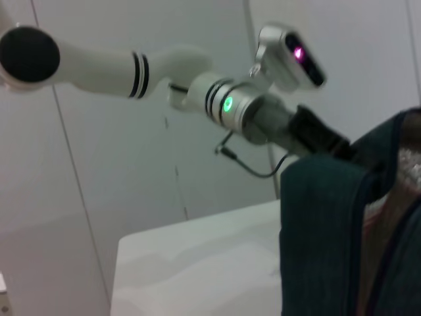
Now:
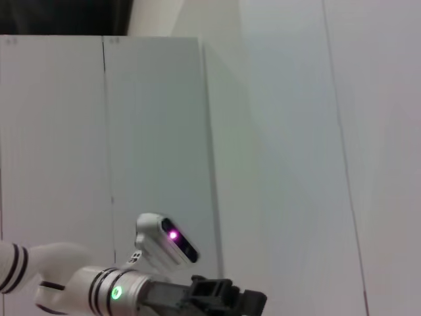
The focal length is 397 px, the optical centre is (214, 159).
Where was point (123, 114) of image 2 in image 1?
out of view
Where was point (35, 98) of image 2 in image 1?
out of view
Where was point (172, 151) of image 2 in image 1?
[206, 11]
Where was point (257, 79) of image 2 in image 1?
out of view
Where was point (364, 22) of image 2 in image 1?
out of view
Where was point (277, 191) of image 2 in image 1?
[325, 30]
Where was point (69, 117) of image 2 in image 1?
out of view
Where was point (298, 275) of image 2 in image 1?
[349, 109]
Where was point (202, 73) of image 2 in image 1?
out of view
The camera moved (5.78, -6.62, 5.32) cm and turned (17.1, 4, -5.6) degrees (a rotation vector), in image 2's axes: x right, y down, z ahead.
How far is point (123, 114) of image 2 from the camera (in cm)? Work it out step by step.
Same point in image 1: out of view, so can't triangulate
Depth ≈ 154.8 cm
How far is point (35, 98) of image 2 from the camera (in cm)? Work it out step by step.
Same point in image 1: out of view, so can't triangulate
Depth ≈ 150.6 cm
